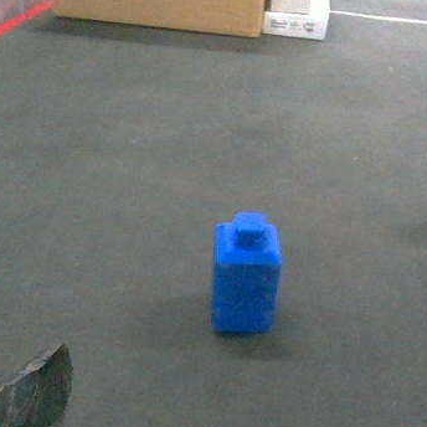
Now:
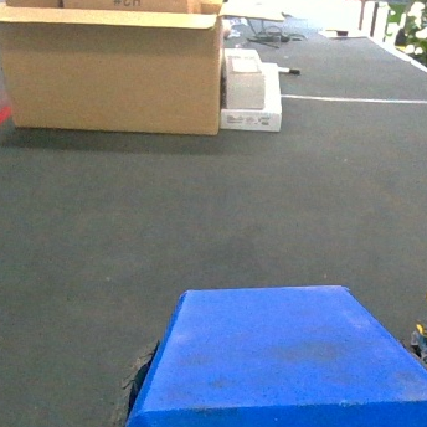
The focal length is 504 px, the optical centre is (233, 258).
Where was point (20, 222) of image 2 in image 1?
[52, 92]
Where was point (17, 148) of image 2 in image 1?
[56, 33]
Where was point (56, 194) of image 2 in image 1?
[90, 72]
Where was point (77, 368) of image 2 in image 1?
[96, 207]
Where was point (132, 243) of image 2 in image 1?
[161, 117]
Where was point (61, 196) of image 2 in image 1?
[95, 74]
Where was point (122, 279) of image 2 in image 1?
[148, 144]
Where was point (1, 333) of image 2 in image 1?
[25, 174]
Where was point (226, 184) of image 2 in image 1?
[263, 78]
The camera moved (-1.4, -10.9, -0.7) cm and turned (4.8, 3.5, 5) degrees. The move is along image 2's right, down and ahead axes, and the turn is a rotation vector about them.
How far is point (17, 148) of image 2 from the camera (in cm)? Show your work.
In image 1: (56, 33)
Lens distortion: small
Without the rotation = (56, 33) rotated by (-4.8, -3.5, -5) degrees = (10, 94)
Parallax in y = 94 - 148 = -54 px
Pixels from centre = 94 - 258 = -164 px
Depth = (focal length * move down - pixels from centre * move ahead) / parallax = (504 * (-10.9) - (-164) * (-0.7)) / (-54) = (-5493.6 - 114.8) / (-54) = -5608.4 / (-54) = 103.9 cm
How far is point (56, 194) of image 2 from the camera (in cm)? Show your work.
In image 1: (90, 72)
Lens distortion: small
Without the rotation = (90, 72) rotated by (-4.8, -3.5, -5) degrees = (46, 130)
Parallax in y = 130 - 194 = -64 px
Pixels from centre = 130 - 258 = -128 px
Depth = (focal length * move down - pixels from centre * move ahead) / parallax = (504 * (-10.9) - (-128) * (-0.7)) / (-64) = (-5493.6 - 89.6) / (-64) = -5583.2 / (-64) = 87.2 cm
